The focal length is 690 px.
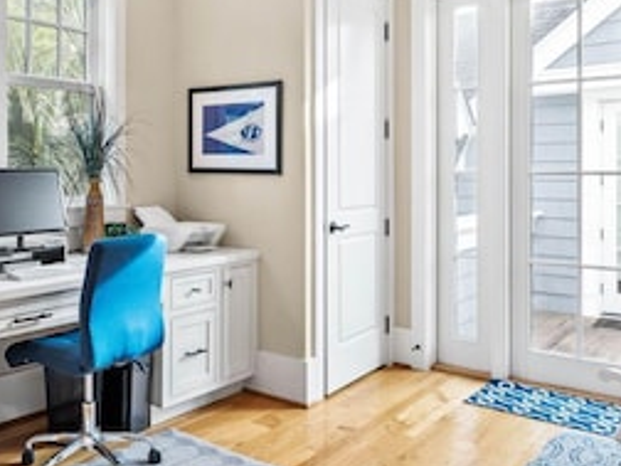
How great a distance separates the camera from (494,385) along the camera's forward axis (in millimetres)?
4276

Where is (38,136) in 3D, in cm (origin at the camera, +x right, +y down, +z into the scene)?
(-141, -50, 335)

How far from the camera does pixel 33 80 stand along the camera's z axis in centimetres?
325

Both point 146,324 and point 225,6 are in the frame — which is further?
point 225,6

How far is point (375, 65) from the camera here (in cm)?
430

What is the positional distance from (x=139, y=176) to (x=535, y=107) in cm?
226

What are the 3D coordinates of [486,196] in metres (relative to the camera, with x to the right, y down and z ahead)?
(0.96, -0.23, 4.34)

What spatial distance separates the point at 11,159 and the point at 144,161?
0.83 meters

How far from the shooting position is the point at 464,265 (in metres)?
4.50

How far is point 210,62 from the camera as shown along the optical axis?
12.8 feet

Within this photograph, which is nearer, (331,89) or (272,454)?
(272,454)

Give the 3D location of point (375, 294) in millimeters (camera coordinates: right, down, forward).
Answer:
(345, 358, 4411)

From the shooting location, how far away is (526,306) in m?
4.36

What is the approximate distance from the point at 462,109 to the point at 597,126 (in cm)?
71

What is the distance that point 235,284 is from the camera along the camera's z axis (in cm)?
368

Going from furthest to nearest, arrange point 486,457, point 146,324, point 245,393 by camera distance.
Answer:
1. point 245,393
2. point 486,457
3. point 146,324

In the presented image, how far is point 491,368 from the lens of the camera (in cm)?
443

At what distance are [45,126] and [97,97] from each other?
36 centimetres

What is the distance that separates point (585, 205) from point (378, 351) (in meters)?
1.40

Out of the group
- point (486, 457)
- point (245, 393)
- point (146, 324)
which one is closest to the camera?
point (146, 324)

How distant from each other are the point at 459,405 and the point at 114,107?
240 cm

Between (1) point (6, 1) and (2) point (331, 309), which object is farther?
(2) point (331, 309)

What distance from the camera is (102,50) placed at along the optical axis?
11.9 ft
